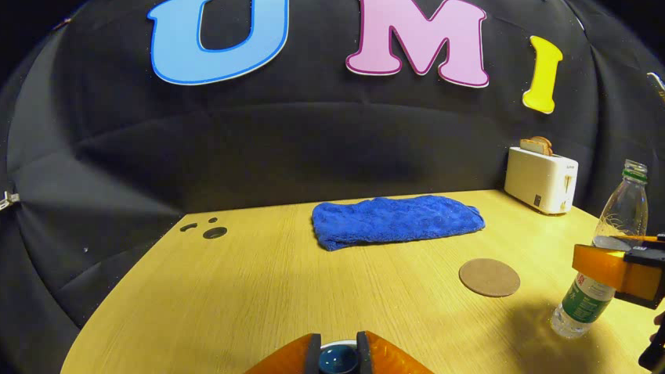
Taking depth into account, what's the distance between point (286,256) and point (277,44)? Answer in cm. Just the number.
45.7
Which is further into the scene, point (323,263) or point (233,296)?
point (323,263)
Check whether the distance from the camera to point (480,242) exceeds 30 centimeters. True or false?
True
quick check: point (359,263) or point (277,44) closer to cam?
point (359,263)
